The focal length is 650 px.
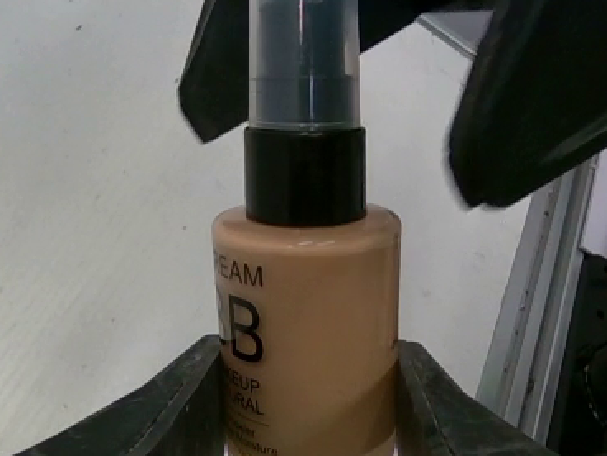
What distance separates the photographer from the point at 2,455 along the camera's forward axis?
258mm

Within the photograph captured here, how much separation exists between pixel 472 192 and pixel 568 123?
16 millimetres

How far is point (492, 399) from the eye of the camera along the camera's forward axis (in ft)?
1.199

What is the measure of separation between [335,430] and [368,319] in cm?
2.3

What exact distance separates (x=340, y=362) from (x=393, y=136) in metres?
0.335

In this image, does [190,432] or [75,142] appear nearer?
[190,432]

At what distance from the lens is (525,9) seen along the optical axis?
3.16 inches

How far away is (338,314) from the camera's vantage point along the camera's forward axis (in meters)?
0.116

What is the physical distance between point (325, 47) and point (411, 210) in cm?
30.7

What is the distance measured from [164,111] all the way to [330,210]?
279mm

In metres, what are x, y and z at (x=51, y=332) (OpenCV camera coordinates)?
(-0.112, 0.047, 0.290)

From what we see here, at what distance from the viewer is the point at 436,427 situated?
9.0 cm

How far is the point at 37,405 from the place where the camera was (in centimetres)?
27.3

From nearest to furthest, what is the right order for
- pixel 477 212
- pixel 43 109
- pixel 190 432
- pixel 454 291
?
pixel 190 432 → pixel 43 109 → pixel 454 291 → pixel 477 212

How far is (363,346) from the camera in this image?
12.0 cm

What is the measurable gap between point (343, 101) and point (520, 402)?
0.310 m

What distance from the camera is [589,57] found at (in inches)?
3.30

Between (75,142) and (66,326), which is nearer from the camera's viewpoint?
(66,326)

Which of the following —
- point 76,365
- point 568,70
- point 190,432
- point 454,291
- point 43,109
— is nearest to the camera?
point 568,70

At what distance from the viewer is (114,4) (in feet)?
1.313

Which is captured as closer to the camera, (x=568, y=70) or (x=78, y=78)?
(x=568, y=70)

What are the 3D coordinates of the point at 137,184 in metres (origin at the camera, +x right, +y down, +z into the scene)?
(-0.086, -0.022, 0.345)

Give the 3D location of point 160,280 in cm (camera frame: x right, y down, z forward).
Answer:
(-7.0, 2.6, 32.3)
